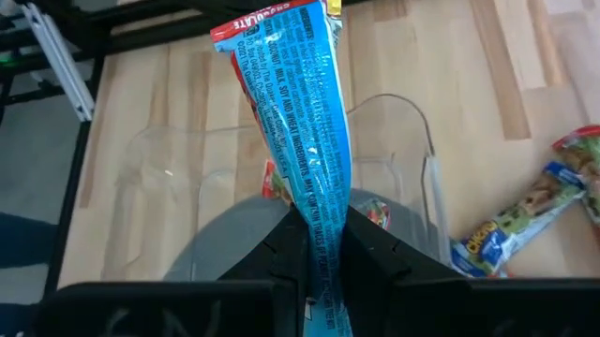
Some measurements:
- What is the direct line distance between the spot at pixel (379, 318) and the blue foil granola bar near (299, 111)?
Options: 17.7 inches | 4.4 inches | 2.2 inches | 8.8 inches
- 2.2 inches
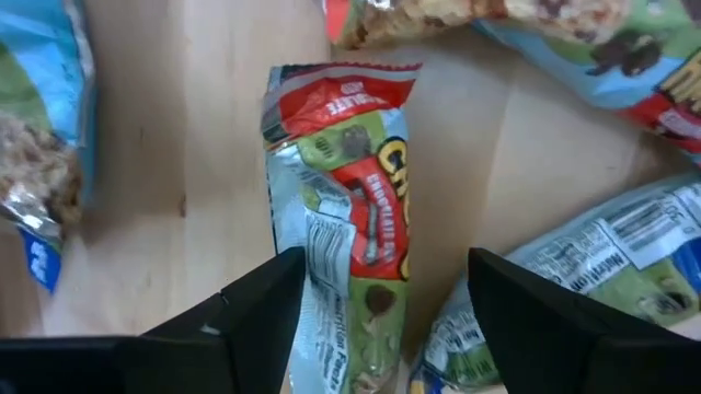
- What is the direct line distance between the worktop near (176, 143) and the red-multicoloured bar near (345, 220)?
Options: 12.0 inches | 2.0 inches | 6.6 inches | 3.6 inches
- 2.0 inches
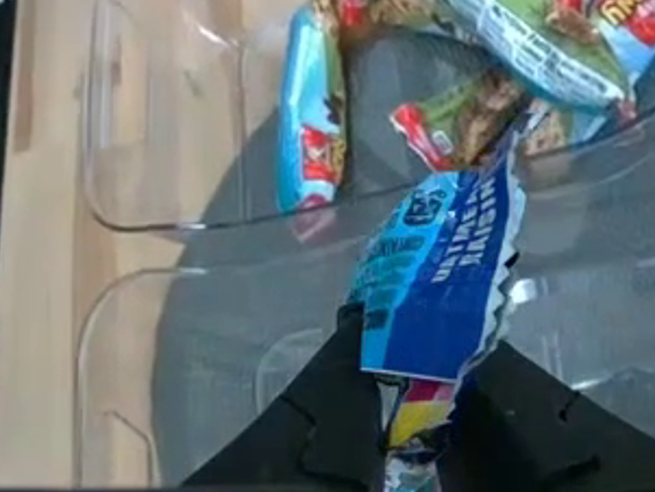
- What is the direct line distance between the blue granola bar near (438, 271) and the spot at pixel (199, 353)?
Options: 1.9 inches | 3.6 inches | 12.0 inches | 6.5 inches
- 12.0 inches
